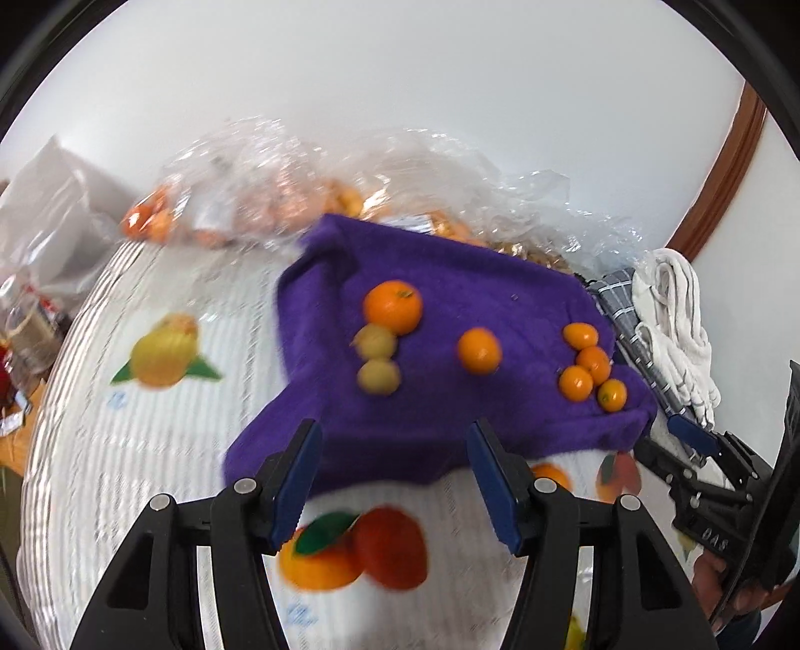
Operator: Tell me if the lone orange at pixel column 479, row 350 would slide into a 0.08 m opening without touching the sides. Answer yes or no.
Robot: yes
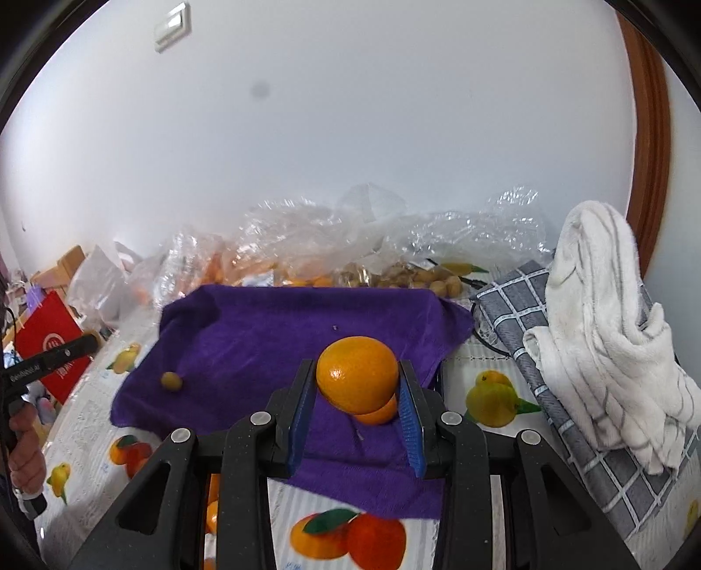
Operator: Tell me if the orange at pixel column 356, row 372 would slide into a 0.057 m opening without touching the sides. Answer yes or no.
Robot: yes
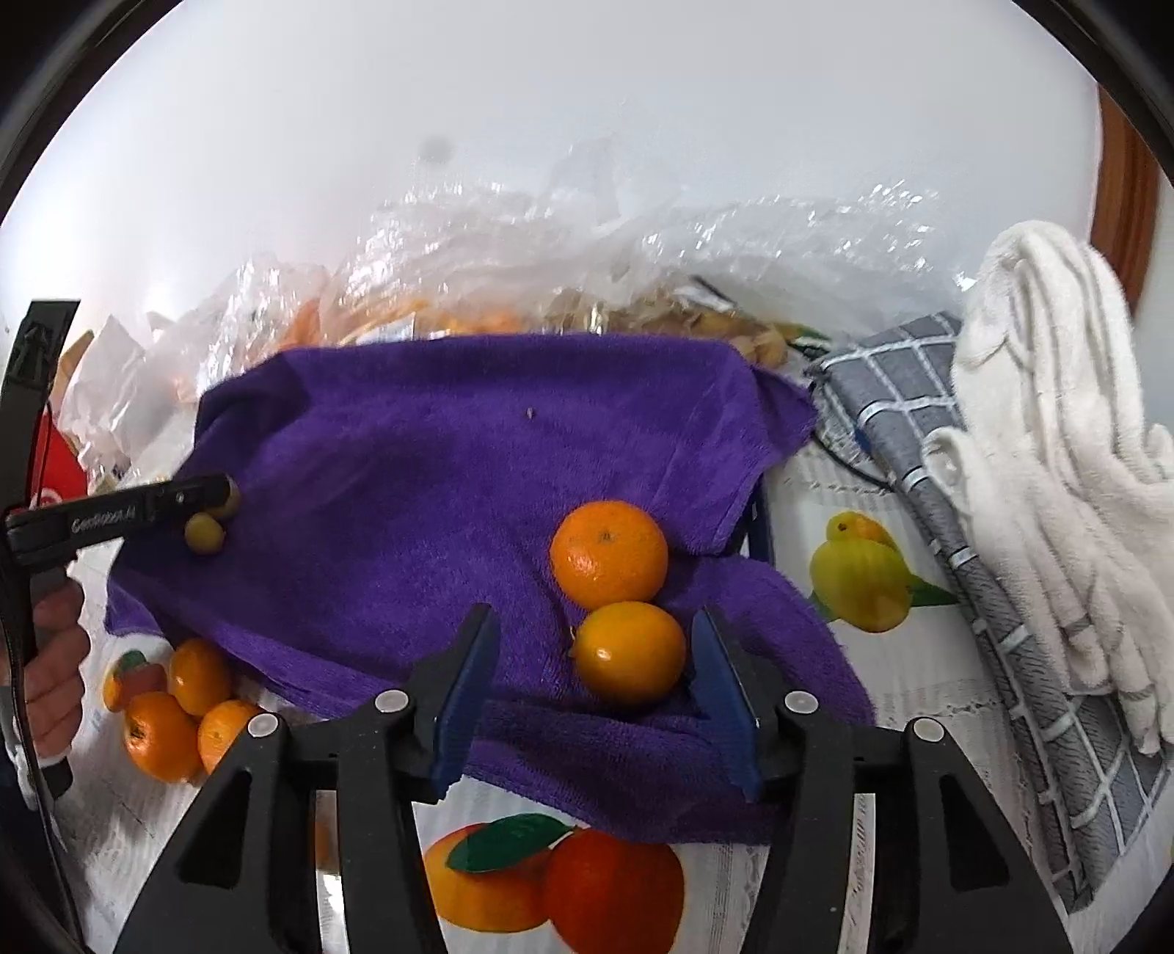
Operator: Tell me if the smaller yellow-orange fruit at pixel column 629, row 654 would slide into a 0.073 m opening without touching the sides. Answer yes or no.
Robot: yes
